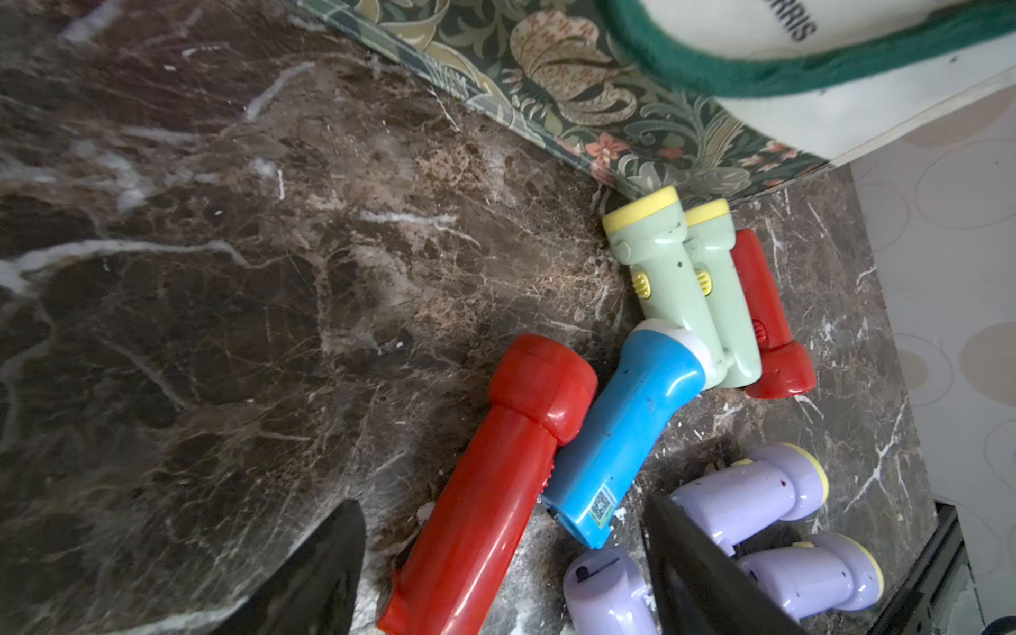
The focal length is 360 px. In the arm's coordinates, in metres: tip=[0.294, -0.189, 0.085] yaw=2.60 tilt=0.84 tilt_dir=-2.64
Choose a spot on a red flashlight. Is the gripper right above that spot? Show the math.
Red flashlight: pixel (446, 585)
Where the gripper would land: (419, 473)
Offset right in the picture ≈ 0.002 m
Offset up in the picture ≈ -0.031 m
Picture right, in the arm's axes = (cos(yaw), sin(yaw)) = (cos(2.60), sin(2.60)) = (-0.857, 0.516)
Picture up, in the arm's axes = (-sin(yaw), cos(yaw)) = (-0.516, -0.857)
Move = offset right × picture right + offset up × picture up = 0.002 × (-0.857, 0.516) + (-0.031) × (-0.516, -0.857) = (0.014, 0.028) m
Goal = tip + move = (0.294, -0.189) + (0.014, 0.028) = (0.308, -0.161) m
Distance to move = √(0.014² + 0.028²) = 0.031 m
Lined up (within 0.02 m)? 0.031 ≥ 0.02, so no
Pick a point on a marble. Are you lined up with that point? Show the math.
Marble: pixel (287, 245)
Where the gripper would land: (419, 473)
Offset right in the picture ≈ -0.061 m
Offset up in the picture ≈ 0.088 m
Picture right, in the arm's axes = (cos(yaw), sin(yaw)) = (cos(2.60), sin(2.60)) = (-0.857, 0.516)
Picture up, in the arm's axes = (-sin(yaw), cos(yaw)) = (-0.516, -0.857)
Move = offset right × picture right + offset up × picture up = -0.061 × (-0.857, 0.516) + 0.088 × (-0.516, -0.857) = (0.007, -0.107) m
Goal = tip + move = (0.294, -0.189) + (0.007, -0.107) = (0.301, -0.296) m
Distance to move = √(0.007² + (-0.107)²) = 0.107 m
Lined up (within 0.02 m)? 0.107 ≥ 0.02, so no
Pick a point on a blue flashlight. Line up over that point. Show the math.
Blue flashlight: pixel (658, 380)
Where the gripper would land: (419, 473)
Offset right in the picture ≈ 0.114 m
Offset up in the picture ≈ 0.039 m
Picture right, in the arm's axes = (cos(yaw), sin(yaw)) = (cos(2.60), sin(2.60)) = (-0.857, 0.516)
Picture up, in the arm's axes = (-sin(yaw), cos(yaw)) = (-0.516, -0.857)
Move = offset right × picture right + offset up × picture up = 0.114 × (-0.857, 0.516) + 0.039 × (-0.516, -0.857) = (-0.118, 0.025) m
Goal = tip + move = (0.294, -0.189) + (-0.118, 0.025) = (0.176, -0.164) m
Distance to move = √((-0.118)² + 0.025²) = 0.121 m
Lined up before moving (within 0.02 m)? 0.121 ≥ 0.02, so no
